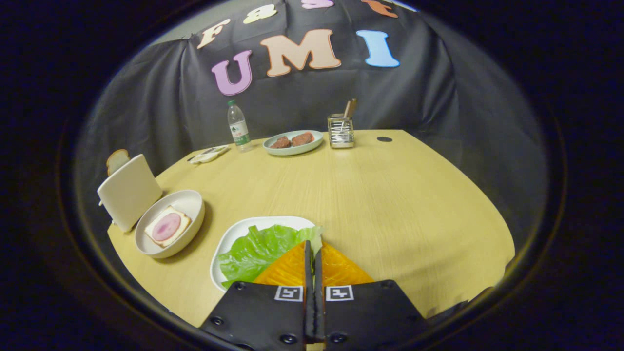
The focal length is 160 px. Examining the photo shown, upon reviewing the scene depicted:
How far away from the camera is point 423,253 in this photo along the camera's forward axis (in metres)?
0.153

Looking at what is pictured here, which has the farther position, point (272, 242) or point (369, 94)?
point (369, 94)

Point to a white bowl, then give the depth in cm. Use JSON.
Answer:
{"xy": [187, 202], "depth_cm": 29.7}

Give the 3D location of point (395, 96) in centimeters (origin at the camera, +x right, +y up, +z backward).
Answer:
(38.0, 47.2, -59.4)

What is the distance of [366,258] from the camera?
0.169 meters

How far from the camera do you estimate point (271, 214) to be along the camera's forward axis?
262 mm

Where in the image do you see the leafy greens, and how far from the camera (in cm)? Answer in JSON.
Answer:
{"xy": [258, 251], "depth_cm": 15.6}

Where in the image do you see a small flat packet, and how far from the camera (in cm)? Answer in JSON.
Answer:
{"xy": [209, 154], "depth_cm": 59.5}

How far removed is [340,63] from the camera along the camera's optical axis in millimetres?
566

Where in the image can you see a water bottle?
(238,126)

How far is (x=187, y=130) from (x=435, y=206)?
135.4cm

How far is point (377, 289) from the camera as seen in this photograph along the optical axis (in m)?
0.061

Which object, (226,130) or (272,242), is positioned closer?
(272,242)

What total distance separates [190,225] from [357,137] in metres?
0.595

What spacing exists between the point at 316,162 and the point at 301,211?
199 millimetres

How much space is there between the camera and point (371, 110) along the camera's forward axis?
26.81 inches

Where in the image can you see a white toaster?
[129, 190]

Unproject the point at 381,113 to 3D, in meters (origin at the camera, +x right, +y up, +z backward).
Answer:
(0.320, 0.381, -0.663)

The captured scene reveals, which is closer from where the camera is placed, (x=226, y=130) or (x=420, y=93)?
(x=420, y=93)

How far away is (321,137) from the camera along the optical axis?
50.6cm

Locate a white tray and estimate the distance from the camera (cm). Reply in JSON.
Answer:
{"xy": [234, 234], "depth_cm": 21.5}

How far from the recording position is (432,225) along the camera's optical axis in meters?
0.188

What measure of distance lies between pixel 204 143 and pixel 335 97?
3.043 ft
